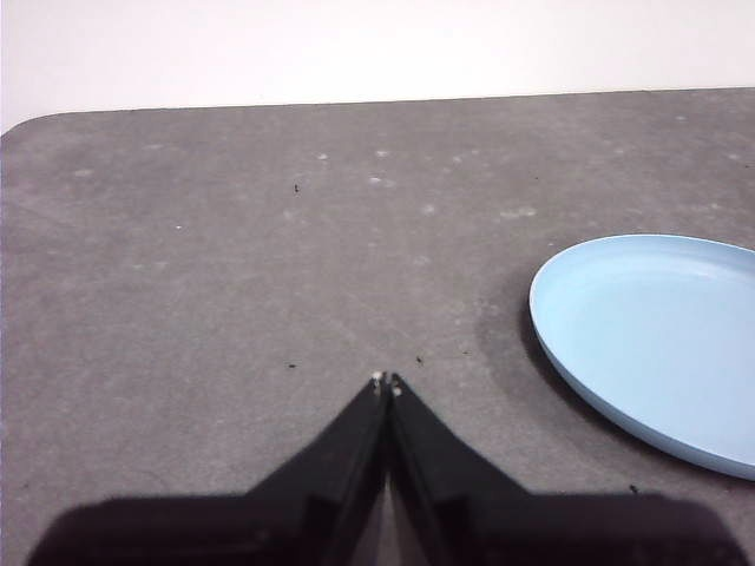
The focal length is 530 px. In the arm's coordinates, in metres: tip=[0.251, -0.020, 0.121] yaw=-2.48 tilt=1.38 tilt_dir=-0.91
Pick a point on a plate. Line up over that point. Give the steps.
Plate: pixel (655, 342)
Spot straight below the gripper: below the image
Gap right in the image ≈ 0.158 m
Gap up in the image ≈ 0.154 m
Image right, in the arm's axes = (cos(yaw), sin(yaw)) = (cos(-2.48), sin(-2.48)) = (-0.789, -0.614)
Image up, in the arm's axes = (-sin(yaw), cos(yaw)) = (0.614, -0.789)
Move = gap right * image right + gap up * image up = 0.158 * (-0.789, -0.614) + 0.154 * (0.614, -0.789) = (-0.030, -0.219) m
Goal = tip + move = (0.251, -0.020) + (-0.030, -0.219) = (0.221, -0.239) m
Distance to move = sqrt((-0.030)^2 + (-0.219)^2) = 0.221 m
Already lined up (within 0.02 m)? 0.221 >= 0.02, so no
